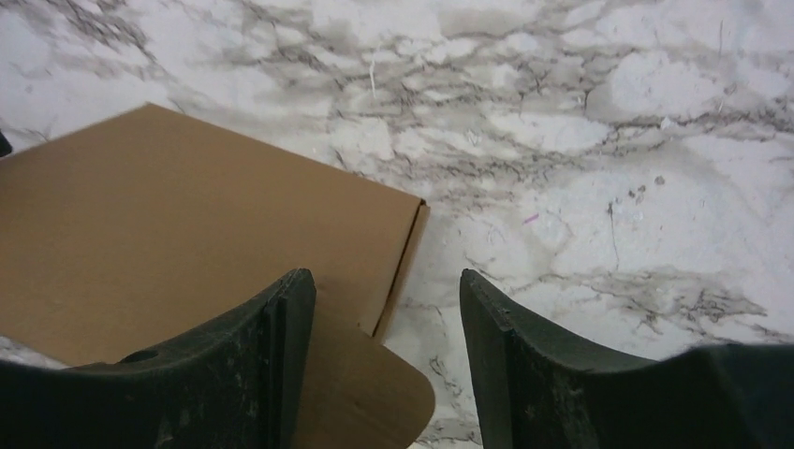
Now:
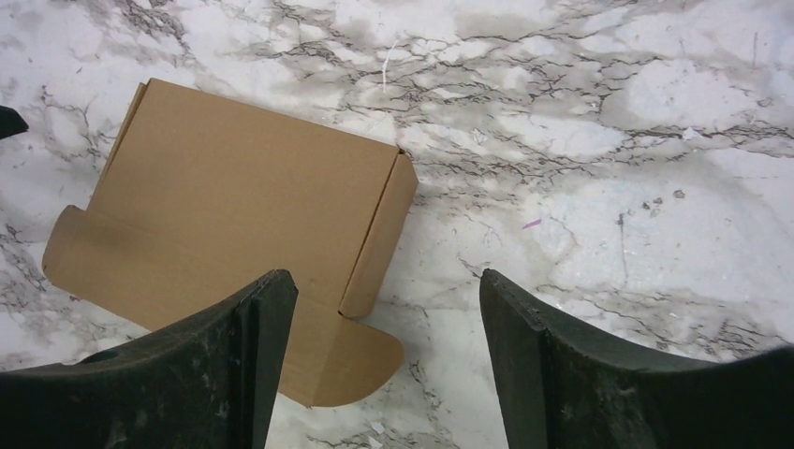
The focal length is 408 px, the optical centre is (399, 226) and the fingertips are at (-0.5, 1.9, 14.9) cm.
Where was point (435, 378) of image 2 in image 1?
[454, 369]
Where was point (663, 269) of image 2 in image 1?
[649, 251]
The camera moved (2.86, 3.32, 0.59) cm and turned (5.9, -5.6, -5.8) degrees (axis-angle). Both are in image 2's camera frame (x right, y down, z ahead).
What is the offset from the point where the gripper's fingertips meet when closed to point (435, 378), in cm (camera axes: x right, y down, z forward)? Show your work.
Same point in image 1: (454, 369)
Lens distortion: small
Without the rotation = (454, 369) rotated by (-5.9, 5.6, 5.8) degrees = (481, 428)
Shift in y = 428 - 378 = 50 px
Pixels from centre = 428 - 226 = 202 px
Depth = (focal length · move down - pixels from centre · move ahead) / shift = (408 · 3.32 - 202 · 0.59) / 50 = (1354.56 - 119.18) / 50 = 1235.38 / 50 = 24.7 cm
Right of the camera = (x - centre x) · depth / focal length = (435 - 399) · 24.7 / 408 = 2.2 cm
Down from the camera = (y - centre y) · depth / focal length = (378 - 226) · 24.7 / 408 = 9.2 cm
From the fingertips = (right, down, depth) - fingertips = (2.2, 9.2, 24.7) - (-0.5, 1.9, 14.9) = (2.7, 7.3, 9.8) cm
Is that point where the fingertips would close? no
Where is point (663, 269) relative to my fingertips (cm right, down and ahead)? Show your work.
Same point in image 1: (649, 251)
Lens distortion: small
Without the rotation = (649, 251) rotated by (-5.9, 5.6, 5.8) degrees = (706, 326)
Shift in y = 326 - 269 = 57 px
Pixels from centre = 326 - 226 = 100 px
Depth = (focal length · move down - pixels from centre · move ahead) / shift = (408 · 3.32 - 100 · 0.59) / 57 = (1354.56 - 59) / 57 = 1295.56 / 57 = 22.7 cm
Right of the camera ≈ 14.9 cm
Down from the camera ≈ 2.4 cm
From the fingertips = (right, down, depth) - fingertips = (14.9, 2.4, 22.7) - (-0.5, 1.9, 14.9) = (15.4, 0.5, 7.8) cm
Is that point where the fingertips would close? no
